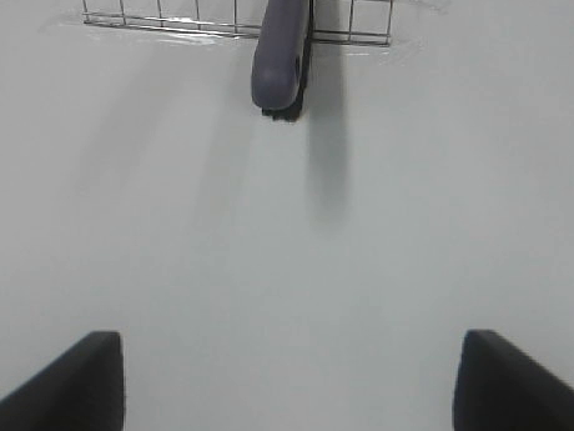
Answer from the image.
> Is the brush handle seen at x=283, y=49 beyond where the jaws end up after a 20 centimetres advance along their pointing direction? Return a boolean.
True
> How far should the fingers shift up or down, in the wrist frame, to be in line with the brush handle seen at x=283, y=49? [centimetres]
3.2 centimetres up.
